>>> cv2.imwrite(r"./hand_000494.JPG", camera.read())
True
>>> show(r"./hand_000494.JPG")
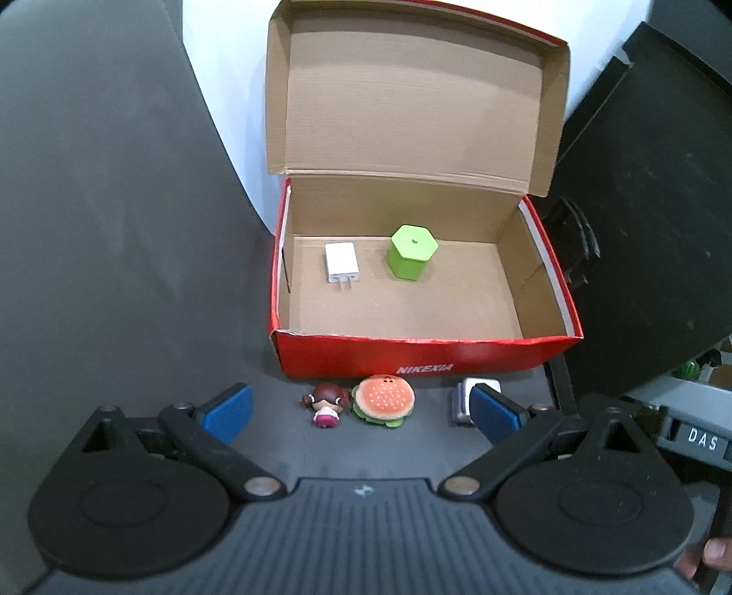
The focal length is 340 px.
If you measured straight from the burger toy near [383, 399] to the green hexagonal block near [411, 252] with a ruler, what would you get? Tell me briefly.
Estimated: 6.9 inches.
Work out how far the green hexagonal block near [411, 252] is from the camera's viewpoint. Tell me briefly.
I'd estimate 15.6 inches.
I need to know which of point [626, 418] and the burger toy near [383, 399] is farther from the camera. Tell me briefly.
I'd go with the burger toy near [383, 399].
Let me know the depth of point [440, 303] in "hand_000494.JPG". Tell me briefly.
It's 16.6 inches away.
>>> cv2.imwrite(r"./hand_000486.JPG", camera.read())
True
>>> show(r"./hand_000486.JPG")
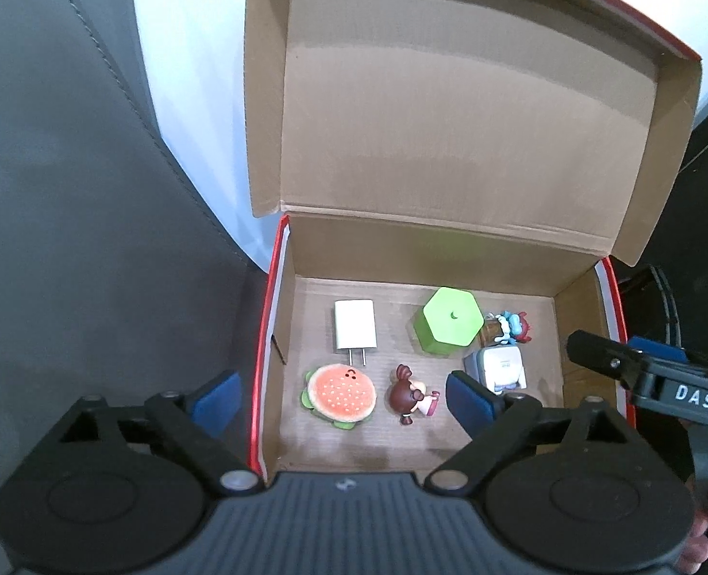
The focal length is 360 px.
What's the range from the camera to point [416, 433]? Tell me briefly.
It's roughly 12.9 inches from the lens.
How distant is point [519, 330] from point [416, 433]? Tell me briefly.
It comes to 5.9 inches.
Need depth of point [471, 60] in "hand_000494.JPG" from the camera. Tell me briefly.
It's roughly 10.7 inches from the lens.
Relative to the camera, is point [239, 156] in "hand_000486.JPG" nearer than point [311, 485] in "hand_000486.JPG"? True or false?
false
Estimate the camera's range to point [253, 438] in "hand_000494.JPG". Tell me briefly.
Maybe 11.7 inches.
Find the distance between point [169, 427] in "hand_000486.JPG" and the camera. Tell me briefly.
Approximately 3.0 inches.
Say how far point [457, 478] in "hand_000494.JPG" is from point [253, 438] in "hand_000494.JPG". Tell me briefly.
10.9 inches
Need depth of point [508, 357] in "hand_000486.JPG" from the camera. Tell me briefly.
It's about 12.7 inches away.
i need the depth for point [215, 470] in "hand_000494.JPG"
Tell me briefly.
Its depth is about 2.6 inches.
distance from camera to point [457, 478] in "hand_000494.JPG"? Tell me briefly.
Estimated at 2.5 inches.
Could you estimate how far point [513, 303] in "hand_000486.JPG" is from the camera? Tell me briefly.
That's 14.2 inches.
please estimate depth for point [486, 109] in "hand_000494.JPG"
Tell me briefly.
12.1 inches.
